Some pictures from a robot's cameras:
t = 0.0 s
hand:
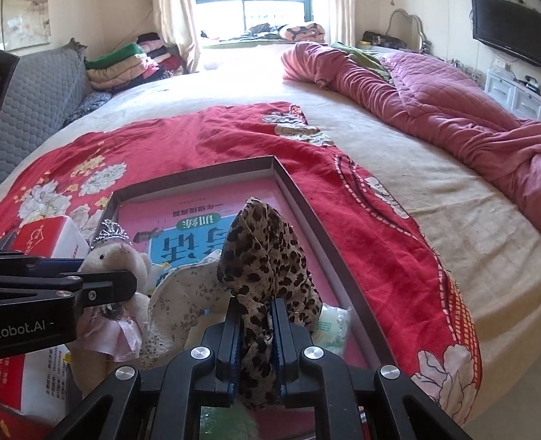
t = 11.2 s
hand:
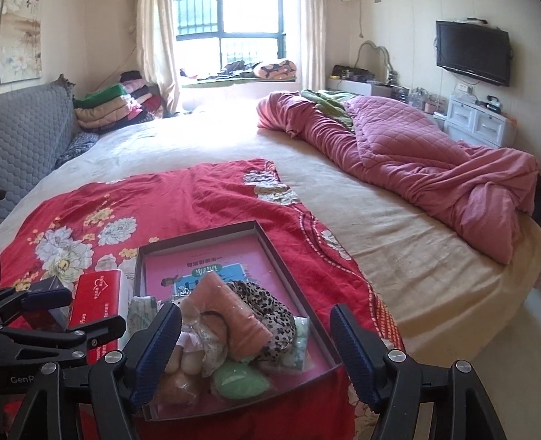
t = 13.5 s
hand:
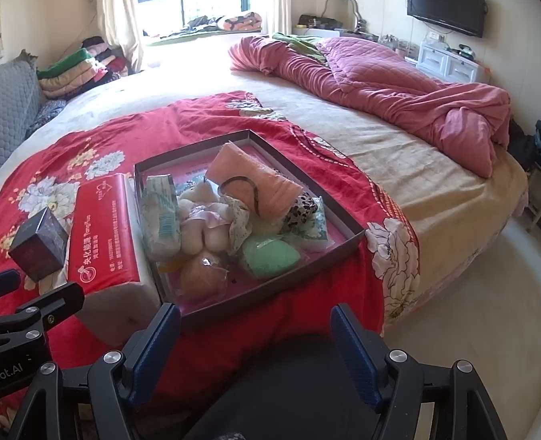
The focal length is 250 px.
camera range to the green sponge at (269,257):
23 cm
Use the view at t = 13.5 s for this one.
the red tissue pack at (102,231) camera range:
20 cm
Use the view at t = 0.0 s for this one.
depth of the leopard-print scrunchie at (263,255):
11 cm
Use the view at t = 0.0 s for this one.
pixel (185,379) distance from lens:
6 cm
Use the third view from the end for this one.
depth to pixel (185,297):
11 cm
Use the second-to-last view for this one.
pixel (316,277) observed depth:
37 cm
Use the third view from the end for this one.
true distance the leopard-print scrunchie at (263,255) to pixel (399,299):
15 cm
